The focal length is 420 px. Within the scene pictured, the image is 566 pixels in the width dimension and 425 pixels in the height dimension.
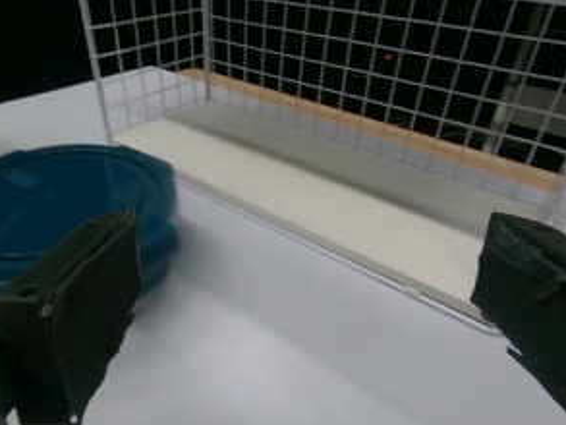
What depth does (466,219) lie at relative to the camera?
0.356 metres

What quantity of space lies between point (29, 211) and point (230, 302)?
13.4 cm

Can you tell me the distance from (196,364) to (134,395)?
36 millimetres

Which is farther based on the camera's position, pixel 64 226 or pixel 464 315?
pixel 464 315

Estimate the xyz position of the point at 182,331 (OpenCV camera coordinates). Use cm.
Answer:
(-6.2, 7.3, 25.6)

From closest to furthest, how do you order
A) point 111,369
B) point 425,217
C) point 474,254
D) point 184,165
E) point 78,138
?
point 111,369 < point 474,254 < point 425,217 < point 184,165 < point 78,138

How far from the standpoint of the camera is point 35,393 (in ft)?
0.207

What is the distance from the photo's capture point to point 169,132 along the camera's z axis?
0.458 m

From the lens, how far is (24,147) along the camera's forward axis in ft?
1.420

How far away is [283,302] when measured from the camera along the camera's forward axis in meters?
0.281

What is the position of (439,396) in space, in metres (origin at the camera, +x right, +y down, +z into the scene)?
(0.085, 0.101, 0.232)

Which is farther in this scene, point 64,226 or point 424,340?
point 424,340

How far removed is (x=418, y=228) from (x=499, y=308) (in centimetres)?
25.9

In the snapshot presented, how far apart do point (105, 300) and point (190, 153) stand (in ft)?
1.176

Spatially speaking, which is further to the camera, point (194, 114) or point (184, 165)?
point (194, 114)

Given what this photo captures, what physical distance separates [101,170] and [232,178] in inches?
5.20

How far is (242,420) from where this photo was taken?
21.3cm

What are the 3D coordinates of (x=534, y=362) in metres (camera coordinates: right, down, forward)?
(0.047, 0.028, 0.081)

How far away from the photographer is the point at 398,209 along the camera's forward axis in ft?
1.184

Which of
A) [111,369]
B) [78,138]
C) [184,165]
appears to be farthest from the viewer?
[78,138]

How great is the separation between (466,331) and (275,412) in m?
0.136

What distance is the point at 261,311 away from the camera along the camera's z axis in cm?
27.3

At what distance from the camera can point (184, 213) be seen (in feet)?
1.172
